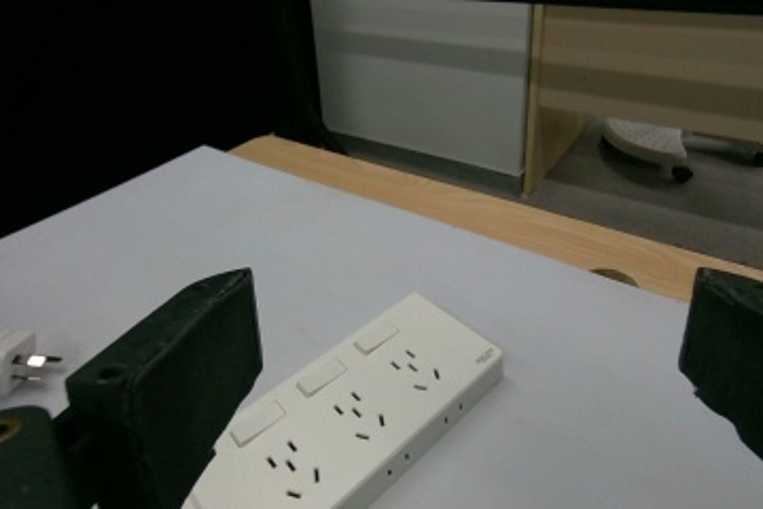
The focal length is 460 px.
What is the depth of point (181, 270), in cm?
41.7
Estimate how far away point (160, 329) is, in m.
0.069
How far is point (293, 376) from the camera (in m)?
0.286
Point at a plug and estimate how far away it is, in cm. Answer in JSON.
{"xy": [9, 361], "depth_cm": 30.3}
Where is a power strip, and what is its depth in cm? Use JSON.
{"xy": [316, 448], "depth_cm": 24.7}
